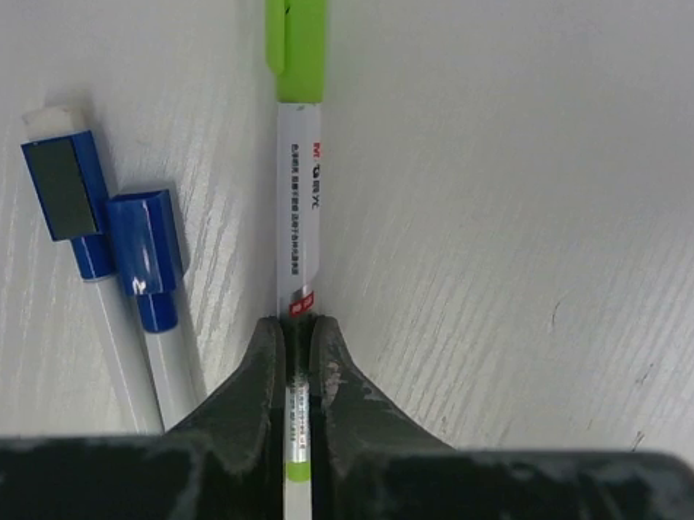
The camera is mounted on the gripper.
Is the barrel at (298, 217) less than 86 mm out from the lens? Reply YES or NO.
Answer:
NO
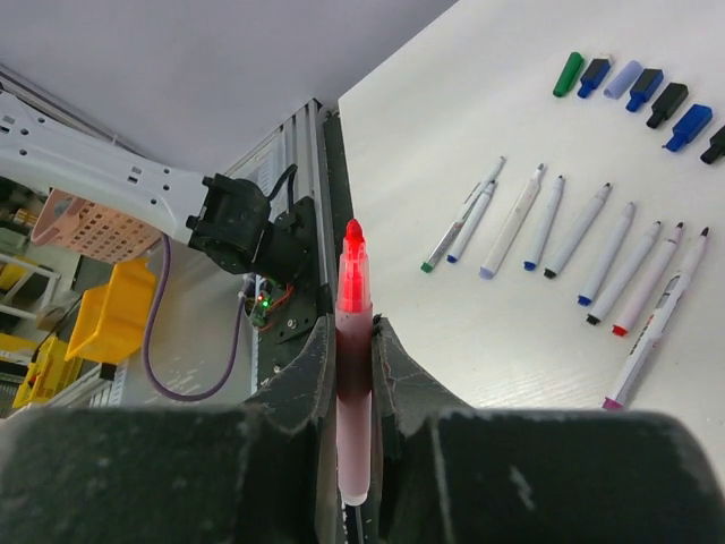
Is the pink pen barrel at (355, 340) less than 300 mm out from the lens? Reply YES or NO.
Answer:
YES
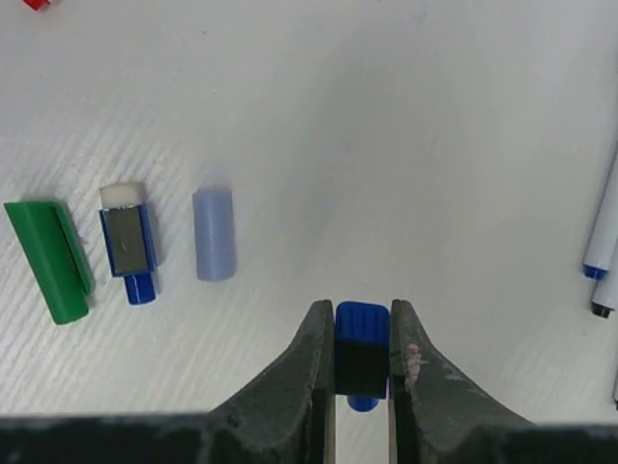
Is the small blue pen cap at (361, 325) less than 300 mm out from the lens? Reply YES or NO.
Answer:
YES
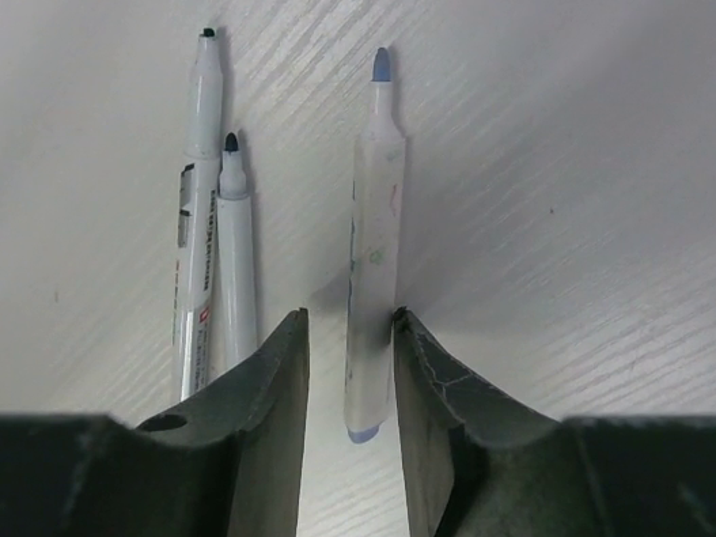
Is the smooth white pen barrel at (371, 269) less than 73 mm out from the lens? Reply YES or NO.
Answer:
NO
